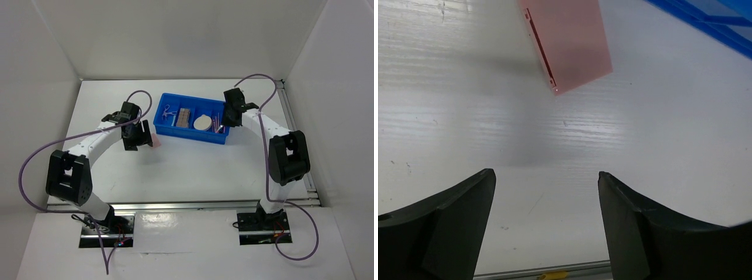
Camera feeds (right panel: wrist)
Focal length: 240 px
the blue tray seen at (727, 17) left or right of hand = right
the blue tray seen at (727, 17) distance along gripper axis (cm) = 8.3
